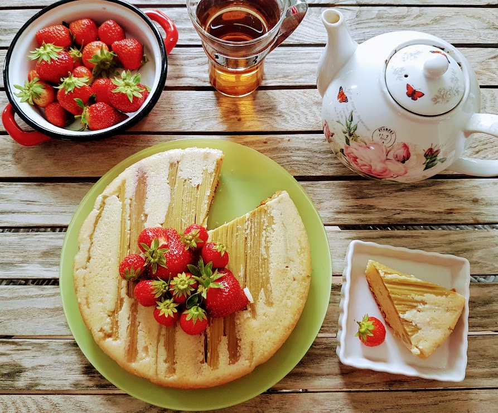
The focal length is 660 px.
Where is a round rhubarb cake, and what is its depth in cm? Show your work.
Location: (251, 263)
Edge pixels: (93, 210), (288, 335)
Size in pixels = √((288 - 93)² + (335 - 210)²) = 232 px
Actual size ≈ 22.7 cm
Distance = focal length × actual size / size in pixels = 660 × 22.7 / 232 = 64.6 cm
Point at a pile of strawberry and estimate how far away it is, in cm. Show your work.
Location: (85, 74)
Edge pixels: (14, 85), (139, 74)
Size in pixels = √((139 - 14)² + (85 - 74)²) = 125 px
Actual size ≈ 12.9 cm
Distance = focal length × actual size / size in pixels = 660 × 12.9 / 125 = 68.1 cm
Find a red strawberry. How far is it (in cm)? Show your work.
Location: (174, 257)
Edge pixels: (168, 279), (177, 233)
Size in pixels = √((177 - 168)² + (279 - 233)²) = 47 px
Actual size ≈ 4.4 cm
Distance = focal length × actual size / size in pixels = 660 × 4.4 / 47 = 61.8 cm
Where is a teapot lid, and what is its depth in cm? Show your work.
Location: (425, 80)
Edge pixels: (387, 63), (462, 96)
Size in pixels = √((462 - 387)² + (96 - 63)²) = 82 px
Actual size ≈ 7.0 cm
Distance = focal length × actual size / size in pixels = 660 × 7.0 / 82 = 56.3 cm
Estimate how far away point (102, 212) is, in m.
0.660
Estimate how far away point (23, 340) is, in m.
0.671
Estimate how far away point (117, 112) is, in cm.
68.1
